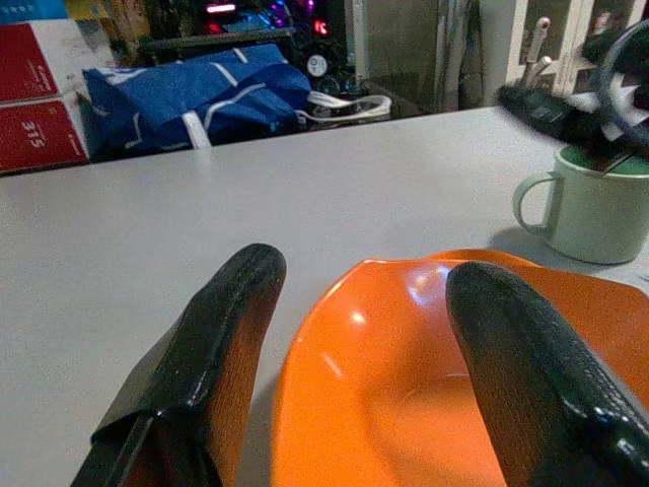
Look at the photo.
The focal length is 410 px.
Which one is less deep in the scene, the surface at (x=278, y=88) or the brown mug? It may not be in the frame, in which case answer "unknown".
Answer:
unknown
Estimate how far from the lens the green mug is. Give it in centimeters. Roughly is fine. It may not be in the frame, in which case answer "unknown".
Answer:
Close to 31 cm.
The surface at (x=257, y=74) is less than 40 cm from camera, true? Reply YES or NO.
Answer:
NO
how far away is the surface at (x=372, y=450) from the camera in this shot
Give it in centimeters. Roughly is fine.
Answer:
Close to 19 cm.
